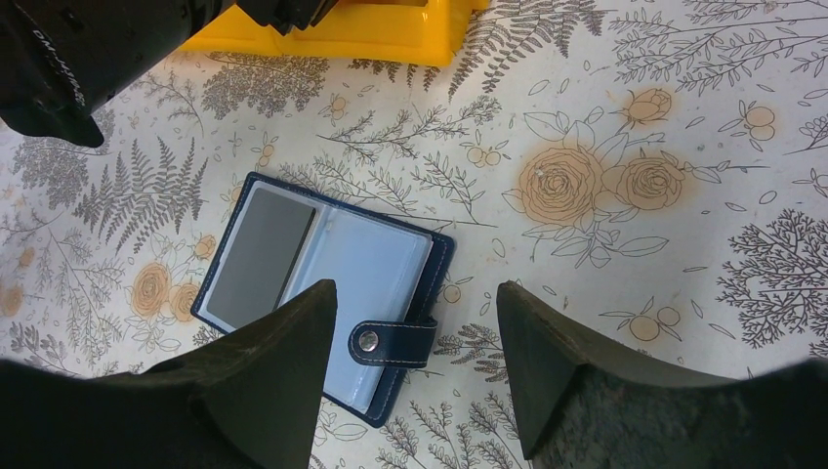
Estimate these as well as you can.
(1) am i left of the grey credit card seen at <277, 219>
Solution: No
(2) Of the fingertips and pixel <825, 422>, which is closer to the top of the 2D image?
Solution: The fingertips
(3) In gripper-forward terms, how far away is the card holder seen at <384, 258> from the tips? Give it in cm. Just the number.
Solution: 5.7
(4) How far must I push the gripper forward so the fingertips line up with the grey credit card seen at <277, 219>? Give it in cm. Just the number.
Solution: 9.6
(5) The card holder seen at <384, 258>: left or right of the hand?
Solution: left
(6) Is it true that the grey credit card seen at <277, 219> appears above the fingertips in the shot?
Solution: Yes
